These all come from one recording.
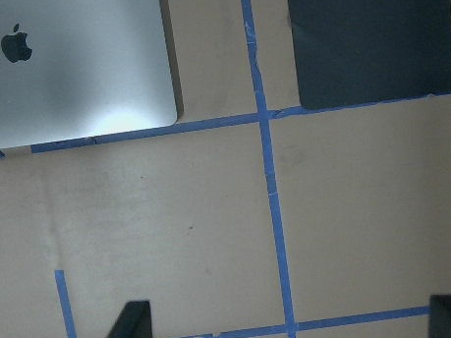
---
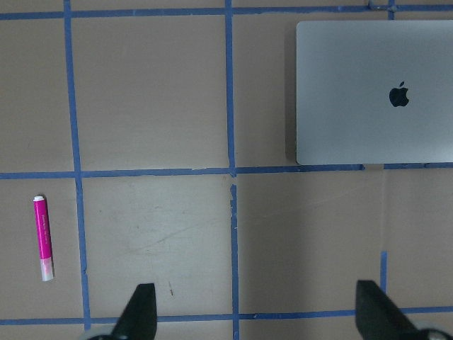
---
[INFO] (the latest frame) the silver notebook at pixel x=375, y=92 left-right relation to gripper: right
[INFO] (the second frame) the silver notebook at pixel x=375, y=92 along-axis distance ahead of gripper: 34.8 cm
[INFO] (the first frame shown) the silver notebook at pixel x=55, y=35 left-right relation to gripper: left
